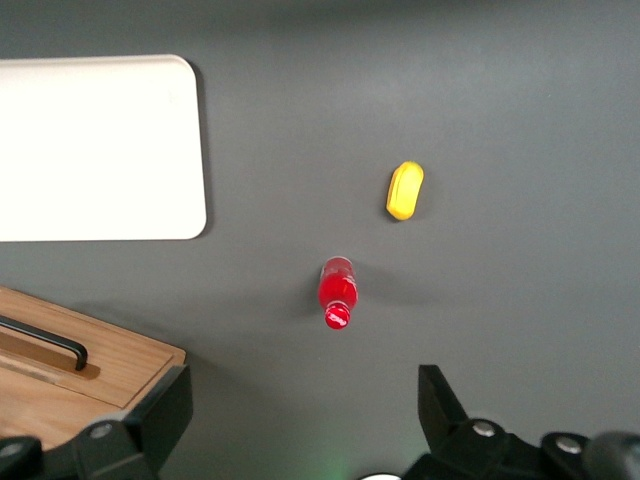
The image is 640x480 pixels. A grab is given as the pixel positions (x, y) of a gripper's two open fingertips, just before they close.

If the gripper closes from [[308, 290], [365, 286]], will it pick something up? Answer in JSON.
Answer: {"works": false, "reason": "slips"}

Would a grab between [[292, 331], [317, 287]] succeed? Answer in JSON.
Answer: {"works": false, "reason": "misses"}

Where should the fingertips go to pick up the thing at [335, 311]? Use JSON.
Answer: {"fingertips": [[317, 308], [358, 308]]}

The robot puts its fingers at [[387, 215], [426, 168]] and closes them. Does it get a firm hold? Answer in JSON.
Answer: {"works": true}

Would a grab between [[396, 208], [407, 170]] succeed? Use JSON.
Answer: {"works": false, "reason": "too_narrow"}

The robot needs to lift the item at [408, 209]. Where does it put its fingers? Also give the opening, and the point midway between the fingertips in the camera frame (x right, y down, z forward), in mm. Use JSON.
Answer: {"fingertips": [[382, 185], [420, 194]], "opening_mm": 57, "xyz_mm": [112, -74, 562]}

